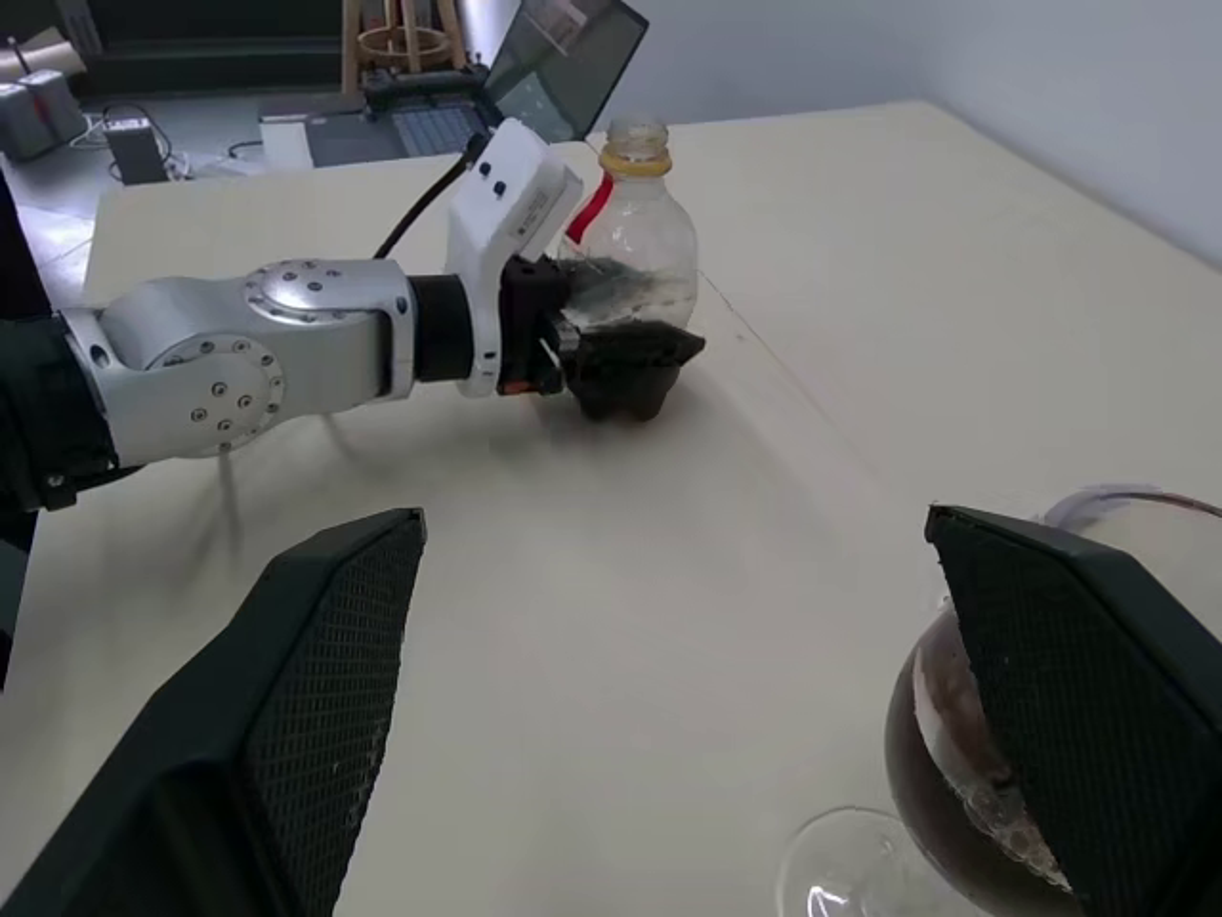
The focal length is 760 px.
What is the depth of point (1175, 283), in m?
0.557
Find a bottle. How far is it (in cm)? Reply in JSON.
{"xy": [634, 234], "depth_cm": 35.6}
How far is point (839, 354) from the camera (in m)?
0.461
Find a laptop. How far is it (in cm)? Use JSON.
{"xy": [566, 52], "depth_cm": 87.1}
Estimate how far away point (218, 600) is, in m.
0.315
